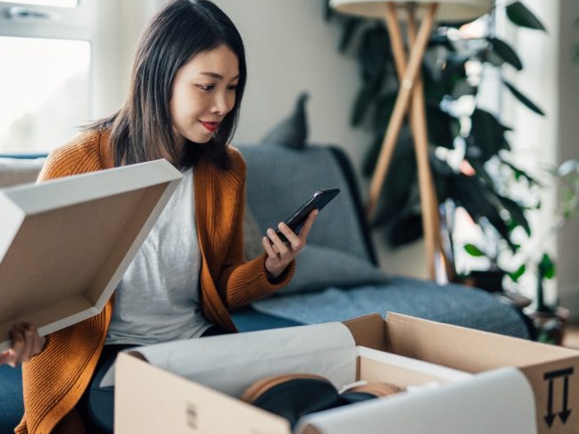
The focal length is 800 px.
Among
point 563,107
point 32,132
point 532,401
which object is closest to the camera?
point 532,401

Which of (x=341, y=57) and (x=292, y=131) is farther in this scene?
(x=341, y=57)

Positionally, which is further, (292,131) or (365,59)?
(365,59)

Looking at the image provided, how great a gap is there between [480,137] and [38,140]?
158cm

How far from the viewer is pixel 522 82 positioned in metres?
3.91

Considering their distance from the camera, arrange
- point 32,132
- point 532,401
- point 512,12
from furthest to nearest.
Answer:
point 512,12 > point 32,132 > point 532,401

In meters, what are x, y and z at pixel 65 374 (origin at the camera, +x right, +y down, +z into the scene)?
(-0.37, 0.26, 1.31)

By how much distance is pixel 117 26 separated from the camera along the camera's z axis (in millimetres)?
2576

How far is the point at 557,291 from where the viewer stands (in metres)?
3.94

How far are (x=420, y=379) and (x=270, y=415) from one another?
0.31m

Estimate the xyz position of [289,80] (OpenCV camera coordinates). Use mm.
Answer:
(0, -509, 2969)

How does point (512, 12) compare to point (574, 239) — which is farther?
point (574, 239)

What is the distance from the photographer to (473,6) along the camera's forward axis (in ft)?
8.89

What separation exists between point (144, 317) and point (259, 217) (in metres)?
1.01

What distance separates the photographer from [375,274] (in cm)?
247

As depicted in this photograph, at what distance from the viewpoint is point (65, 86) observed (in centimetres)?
252

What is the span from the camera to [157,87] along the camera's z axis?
4.74 ft

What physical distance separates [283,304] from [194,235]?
28.2 inches

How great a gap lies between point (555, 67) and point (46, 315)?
326 cm

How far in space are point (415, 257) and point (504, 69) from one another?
1.09m

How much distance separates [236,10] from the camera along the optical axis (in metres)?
2.75

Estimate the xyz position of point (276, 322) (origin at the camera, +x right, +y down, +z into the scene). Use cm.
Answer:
(-3, 27, 201)

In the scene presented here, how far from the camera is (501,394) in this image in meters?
0.77
